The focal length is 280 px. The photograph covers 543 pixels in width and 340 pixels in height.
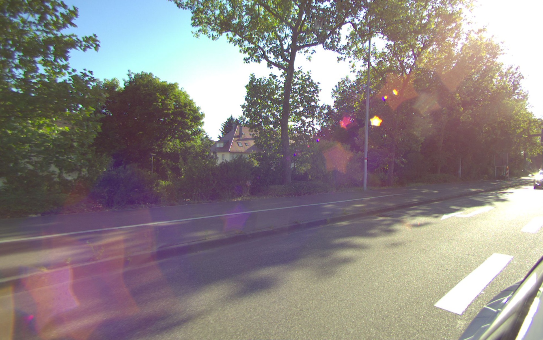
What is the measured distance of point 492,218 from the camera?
26.9 ft

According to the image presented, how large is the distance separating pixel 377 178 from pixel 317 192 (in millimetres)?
7169

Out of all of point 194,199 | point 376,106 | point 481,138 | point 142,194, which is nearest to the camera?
point 142,194

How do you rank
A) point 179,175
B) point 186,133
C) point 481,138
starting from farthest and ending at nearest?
point 186,133
point 481,138
point 179,175

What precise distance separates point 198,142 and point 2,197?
26181 millimetres

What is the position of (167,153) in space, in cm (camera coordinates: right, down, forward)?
(-1033, -136, 2898)

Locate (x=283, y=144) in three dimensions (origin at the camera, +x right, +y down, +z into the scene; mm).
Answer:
(717, -983, 12849)

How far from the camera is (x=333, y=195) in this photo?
12121mm

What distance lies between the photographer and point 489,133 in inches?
1074

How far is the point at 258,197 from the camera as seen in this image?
34.8 ft

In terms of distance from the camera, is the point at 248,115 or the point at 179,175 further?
the point at 248,115

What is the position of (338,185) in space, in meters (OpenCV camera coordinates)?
(4.39, 1.15, 17.56)

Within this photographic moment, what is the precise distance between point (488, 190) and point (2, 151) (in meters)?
23.8

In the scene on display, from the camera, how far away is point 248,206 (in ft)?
28.0

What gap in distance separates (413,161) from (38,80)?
25545 millimetres

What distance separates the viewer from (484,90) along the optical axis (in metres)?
21.7

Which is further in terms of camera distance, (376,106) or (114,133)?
(114,133)

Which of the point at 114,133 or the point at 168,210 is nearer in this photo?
the point at 168,210

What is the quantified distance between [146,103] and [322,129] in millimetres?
27123

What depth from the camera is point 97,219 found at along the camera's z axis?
621 centimetres

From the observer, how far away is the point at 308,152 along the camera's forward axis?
13758mm

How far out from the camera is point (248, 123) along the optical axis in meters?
13.5

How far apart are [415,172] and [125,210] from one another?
22.1m
